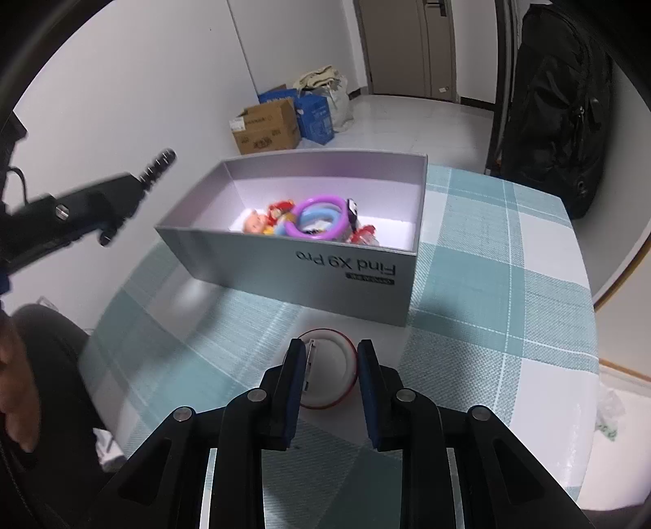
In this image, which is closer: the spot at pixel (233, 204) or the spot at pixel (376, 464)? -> the spot at pixel (376, 464)
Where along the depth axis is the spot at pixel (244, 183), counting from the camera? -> 0.219 m
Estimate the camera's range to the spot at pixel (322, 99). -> 1.074 m
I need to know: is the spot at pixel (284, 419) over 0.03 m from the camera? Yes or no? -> yes
